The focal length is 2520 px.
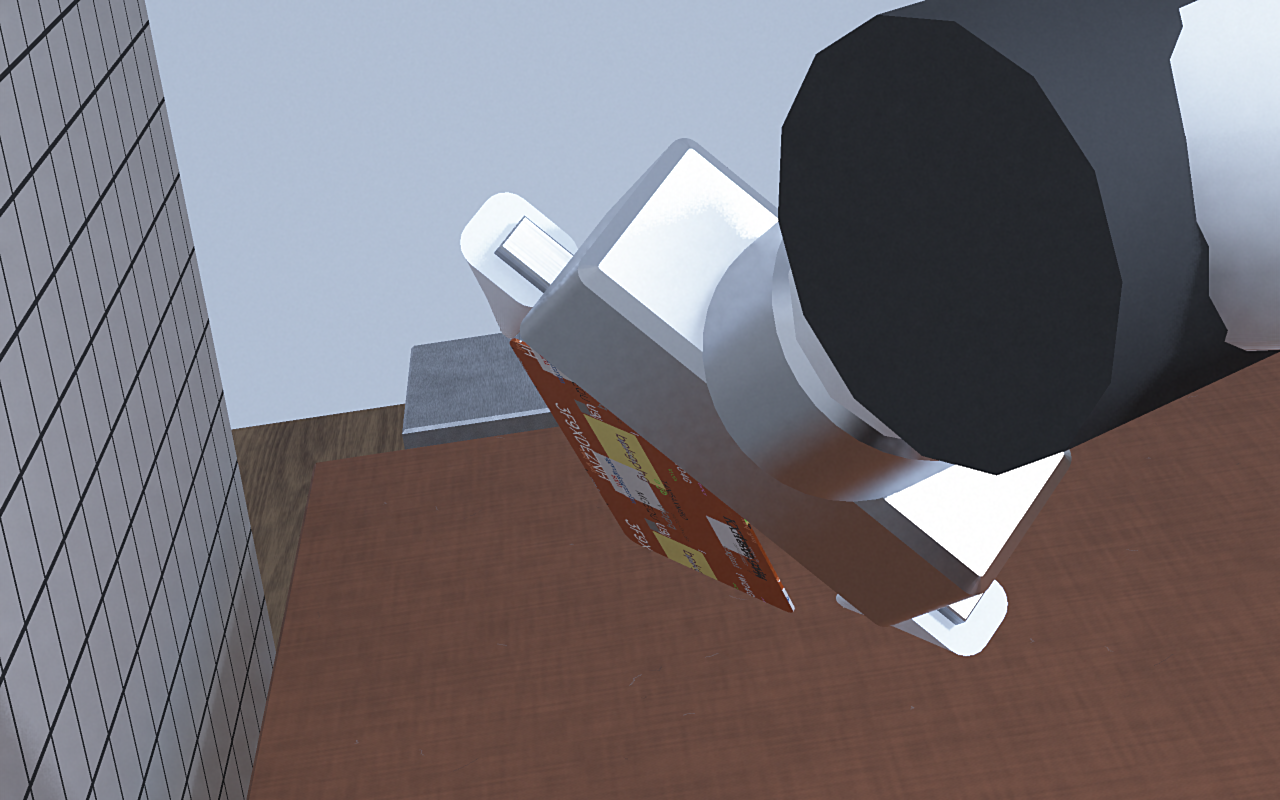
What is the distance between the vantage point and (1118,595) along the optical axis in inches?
45.66

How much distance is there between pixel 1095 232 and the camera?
0.329 meters

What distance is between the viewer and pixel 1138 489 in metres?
1.278

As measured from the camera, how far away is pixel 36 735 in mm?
928

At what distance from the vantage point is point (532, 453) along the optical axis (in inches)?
57.44

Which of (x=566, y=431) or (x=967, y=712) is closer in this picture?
(x=566, y=431)

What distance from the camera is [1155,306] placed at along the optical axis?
1.098 feet

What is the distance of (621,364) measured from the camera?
49.5 cm

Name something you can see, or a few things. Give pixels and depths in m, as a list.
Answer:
- card (654,490): 0.601 m

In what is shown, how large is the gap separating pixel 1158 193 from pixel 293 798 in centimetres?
80.3

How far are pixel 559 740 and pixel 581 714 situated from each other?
0.082ft

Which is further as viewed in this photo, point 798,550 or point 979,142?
point 798,550

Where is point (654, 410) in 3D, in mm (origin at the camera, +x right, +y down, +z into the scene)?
(3, 2, 505)

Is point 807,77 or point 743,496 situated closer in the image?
point 807,77

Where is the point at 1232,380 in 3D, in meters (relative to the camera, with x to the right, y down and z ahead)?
(0.332, -0.011, 1.412)

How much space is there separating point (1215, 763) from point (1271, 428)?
0.376m

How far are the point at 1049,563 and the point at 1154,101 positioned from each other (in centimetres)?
88.6

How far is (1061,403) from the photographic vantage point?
13.51 inches
